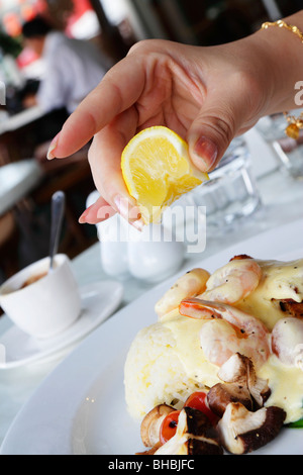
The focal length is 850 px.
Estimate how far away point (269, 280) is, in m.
0.530
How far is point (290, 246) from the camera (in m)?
0.648
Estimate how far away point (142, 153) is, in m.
0.533
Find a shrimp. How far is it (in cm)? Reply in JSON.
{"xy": [228, 331], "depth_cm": 50.1}
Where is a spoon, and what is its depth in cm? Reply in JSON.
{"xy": [56, 223], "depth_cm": 77.4}
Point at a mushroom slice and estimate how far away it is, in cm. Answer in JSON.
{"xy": [248, 428], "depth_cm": 47.0}
